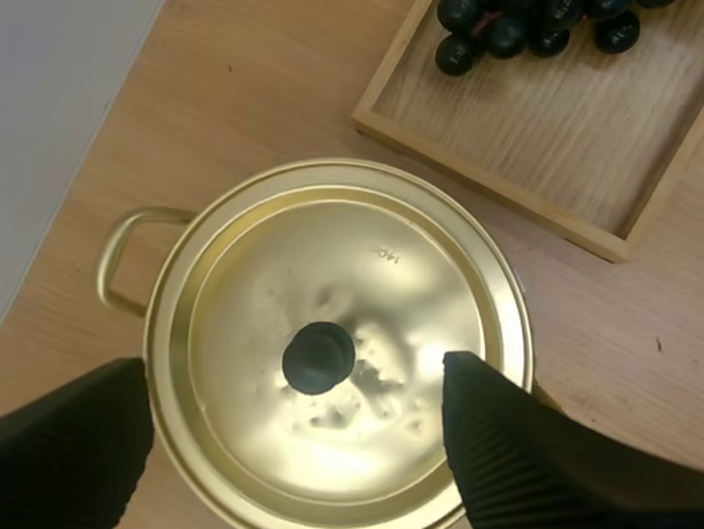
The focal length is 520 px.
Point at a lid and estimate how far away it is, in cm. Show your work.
Position in the image: (360, 285)
Endpoints: (236, 528), (427, 183)
Apparent span = sqrt((427 - 236)**2 + (528 - 183)**2) = 394 px
Physical span ~ 17.2 cm
Depth = focal length * physical span / apparent span = 520 * 17.2 / 394 = 22.7 cm
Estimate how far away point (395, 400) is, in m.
0.220
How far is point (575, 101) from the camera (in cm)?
27.3
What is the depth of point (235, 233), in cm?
23.5
